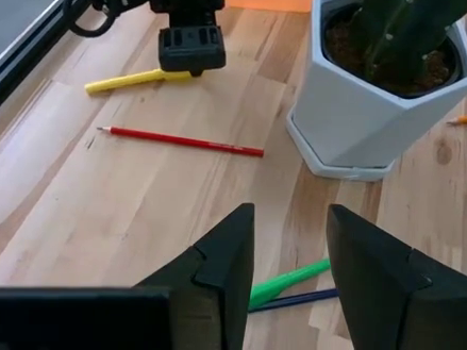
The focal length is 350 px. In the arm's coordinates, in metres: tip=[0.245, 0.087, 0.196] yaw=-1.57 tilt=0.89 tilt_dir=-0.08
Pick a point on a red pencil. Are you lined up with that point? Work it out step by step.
Red pencil: pixel (181, 140)
Where the gripper would land if lowered straight down: (253, 310)
Offset right in the image: about -0.078 m
Offset up in the image: about 0.160 m
Image right, in the arm's axes = (cos(yaw), sin(yaw)) = (cos(-1.57), sin(-1.57)) = (0.001, -1.000)
Image up, in the arm's axes = (-sin(yaw), cos(yaw)) = (1.000, 0.001)
Move = offset right * image right + offset up * image up = -0.078 * (0.001, -1.000) + 0.160 * (1.000, 0.001) = (0.160, 0.078) m
New position = tip + move = (0.245, 0.087) + (0.160, 0.078) = (0.405, 0.165) m
Length of the move = sqrt(0.160^2 + 0.078^2) = 0.178 m
Lined up (within 0.02 m)? 0.178 >= 0.02, so no
